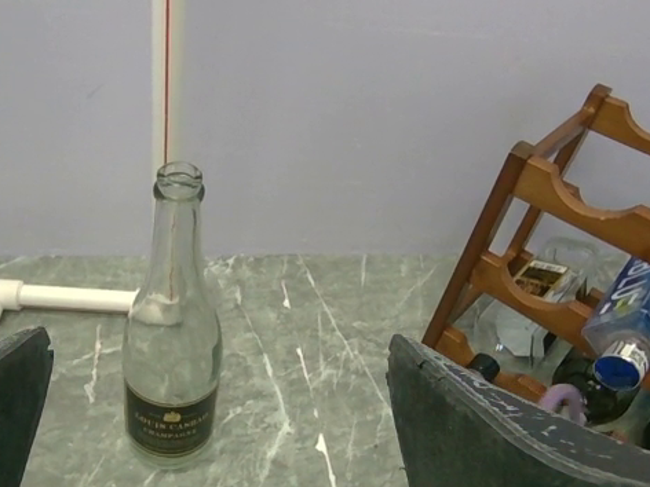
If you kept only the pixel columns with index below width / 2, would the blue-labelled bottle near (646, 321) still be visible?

No.

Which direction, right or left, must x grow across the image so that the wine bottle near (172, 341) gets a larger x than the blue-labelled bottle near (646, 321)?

Left.

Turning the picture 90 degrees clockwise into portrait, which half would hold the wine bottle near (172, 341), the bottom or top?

Top.

